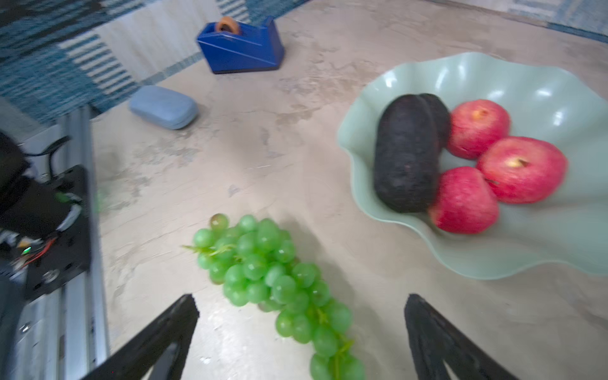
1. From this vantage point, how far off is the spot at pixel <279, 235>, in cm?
approximately 18.1 cm
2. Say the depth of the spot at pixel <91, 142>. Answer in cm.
approximately 40.2 cm
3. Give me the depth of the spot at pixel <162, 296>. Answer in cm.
approximately 22.7 cm
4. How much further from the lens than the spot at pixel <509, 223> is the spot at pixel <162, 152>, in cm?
approximately 15.6 cm
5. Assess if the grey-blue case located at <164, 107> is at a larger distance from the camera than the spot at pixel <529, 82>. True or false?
true
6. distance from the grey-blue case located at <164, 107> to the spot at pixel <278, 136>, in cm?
approximately 20.5 cm
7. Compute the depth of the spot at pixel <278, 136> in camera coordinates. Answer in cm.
approximately 32.2 cm
